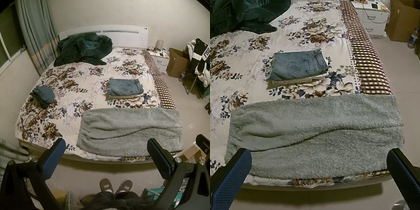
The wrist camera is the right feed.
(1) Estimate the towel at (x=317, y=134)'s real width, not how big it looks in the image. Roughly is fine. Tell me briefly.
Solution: Looks like 40 centimeters.
